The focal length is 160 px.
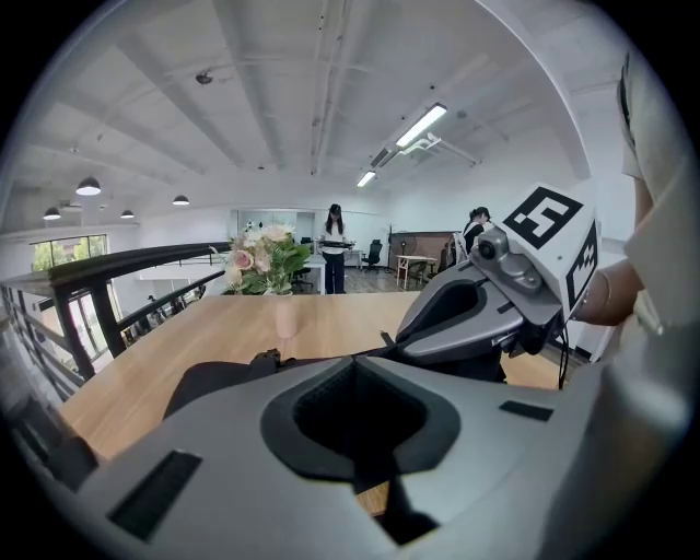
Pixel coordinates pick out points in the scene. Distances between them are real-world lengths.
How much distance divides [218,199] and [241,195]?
79.3cm

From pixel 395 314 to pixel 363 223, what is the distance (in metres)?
5.286

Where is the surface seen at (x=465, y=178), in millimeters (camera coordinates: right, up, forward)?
(2323, 2015, 2635)

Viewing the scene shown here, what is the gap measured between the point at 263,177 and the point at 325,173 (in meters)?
2.092

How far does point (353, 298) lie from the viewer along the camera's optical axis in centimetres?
79.7

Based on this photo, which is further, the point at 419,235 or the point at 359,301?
the point at 419,235

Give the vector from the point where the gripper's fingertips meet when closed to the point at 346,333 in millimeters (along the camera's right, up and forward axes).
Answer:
(-21, -114, 378)

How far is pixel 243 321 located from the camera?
19.65 inches

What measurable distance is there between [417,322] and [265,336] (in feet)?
1.454

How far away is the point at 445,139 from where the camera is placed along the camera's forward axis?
223.8 cm

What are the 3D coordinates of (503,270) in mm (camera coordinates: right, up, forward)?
(126, 6, 106)

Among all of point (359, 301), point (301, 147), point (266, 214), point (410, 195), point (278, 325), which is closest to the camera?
point (278, 325)

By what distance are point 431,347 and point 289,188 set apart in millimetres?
6104

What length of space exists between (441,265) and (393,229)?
2.436m

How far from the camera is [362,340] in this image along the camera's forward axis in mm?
451

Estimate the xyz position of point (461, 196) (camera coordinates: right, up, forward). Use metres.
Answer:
(2.277, 1.691, 2.819)

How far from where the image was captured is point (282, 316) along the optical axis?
1.378 ft

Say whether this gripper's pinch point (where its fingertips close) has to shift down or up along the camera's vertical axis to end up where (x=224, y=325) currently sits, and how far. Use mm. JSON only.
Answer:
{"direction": "down", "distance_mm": 102}

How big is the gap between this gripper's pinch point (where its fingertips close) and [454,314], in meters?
0.105

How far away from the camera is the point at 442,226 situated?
3403 mm

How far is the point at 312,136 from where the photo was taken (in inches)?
111.45

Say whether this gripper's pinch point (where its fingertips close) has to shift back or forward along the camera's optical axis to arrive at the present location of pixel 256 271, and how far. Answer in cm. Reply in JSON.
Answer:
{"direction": "forward", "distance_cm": 20.9}

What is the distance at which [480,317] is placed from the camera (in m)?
0.105

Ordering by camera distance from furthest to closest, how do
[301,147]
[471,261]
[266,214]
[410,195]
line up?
[266,214] > [410,195] > [301,147] > [471,261]

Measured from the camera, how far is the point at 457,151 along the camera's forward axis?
2.112 metres

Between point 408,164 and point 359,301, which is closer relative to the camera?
point 359,301

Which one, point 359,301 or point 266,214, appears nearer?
point 359,301
